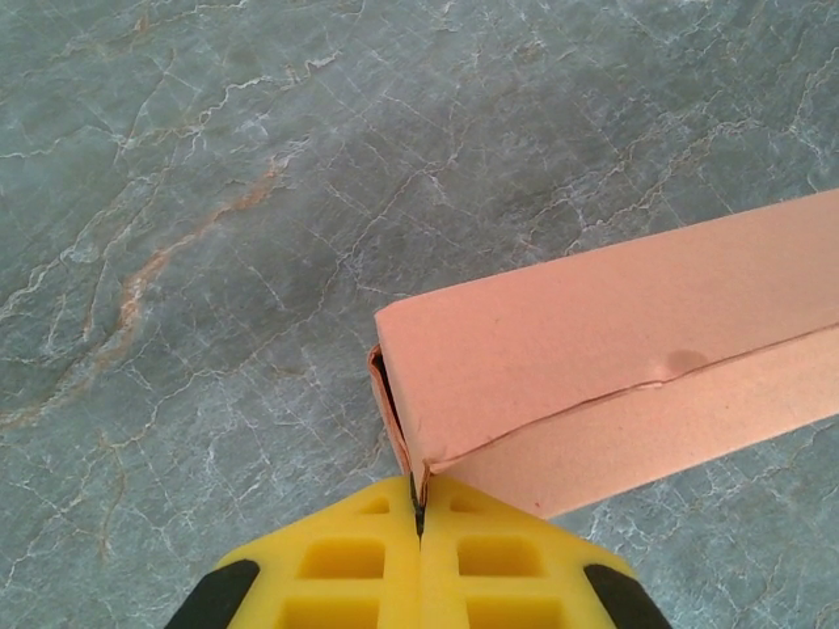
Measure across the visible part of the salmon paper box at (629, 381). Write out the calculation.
Actual span ≈ 5.0 cm
Edges: (596, 251), (654, 478)
Span in the image = √((654 - 596)² + (478 - 251)²) = 234 px
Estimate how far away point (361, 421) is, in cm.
19.3
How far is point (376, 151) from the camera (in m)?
0.213
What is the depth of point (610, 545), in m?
0.194
